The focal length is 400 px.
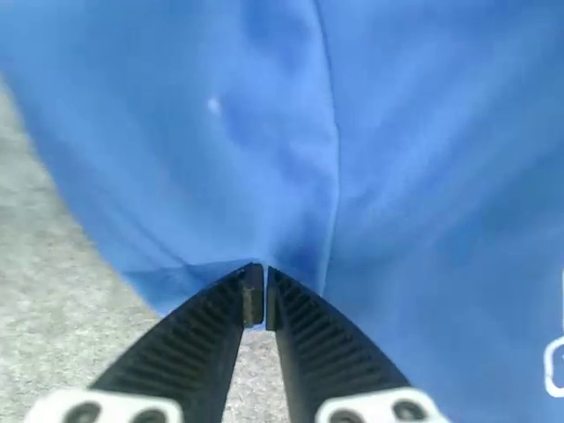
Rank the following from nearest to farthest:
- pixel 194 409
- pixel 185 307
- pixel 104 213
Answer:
pixel 194 409, pixel 185 307, pixel 104 213

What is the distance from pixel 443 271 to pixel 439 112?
0.058 metres

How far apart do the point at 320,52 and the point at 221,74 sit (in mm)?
27

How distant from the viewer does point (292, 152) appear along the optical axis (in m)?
0.121

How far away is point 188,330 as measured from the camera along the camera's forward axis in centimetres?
9.8

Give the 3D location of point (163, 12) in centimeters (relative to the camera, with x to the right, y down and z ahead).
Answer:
(-3.2, -5.0, 10.1)

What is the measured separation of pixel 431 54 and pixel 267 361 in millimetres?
133

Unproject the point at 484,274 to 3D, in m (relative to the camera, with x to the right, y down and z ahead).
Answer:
(0.069, 0.022, 0.143)

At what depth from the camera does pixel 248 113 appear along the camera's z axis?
0.376 feet

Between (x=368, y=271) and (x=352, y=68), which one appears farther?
(x=368, y=271)

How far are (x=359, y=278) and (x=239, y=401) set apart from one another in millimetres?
92

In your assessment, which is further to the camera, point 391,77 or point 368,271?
point 368,271

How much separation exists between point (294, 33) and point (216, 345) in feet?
0.267

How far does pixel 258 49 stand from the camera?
10.6 cm

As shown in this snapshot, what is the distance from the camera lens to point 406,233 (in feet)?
0.443

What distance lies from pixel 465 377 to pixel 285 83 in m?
0.138

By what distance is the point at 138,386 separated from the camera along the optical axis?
0.261ft

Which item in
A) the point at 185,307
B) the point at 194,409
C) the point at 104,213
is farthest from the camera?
the point at 104,213

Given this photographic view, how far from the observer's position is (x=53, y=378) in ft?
0.602

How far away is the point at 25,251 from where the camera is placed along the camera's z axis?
5.71 inches

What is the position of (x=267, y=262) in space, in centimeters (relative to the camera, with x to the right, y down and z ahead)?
(-0.8, 1.8, 14.0)

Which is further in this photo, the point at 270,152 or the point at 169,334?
the point at 270,152

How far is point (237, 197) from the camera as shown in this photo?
128 mm
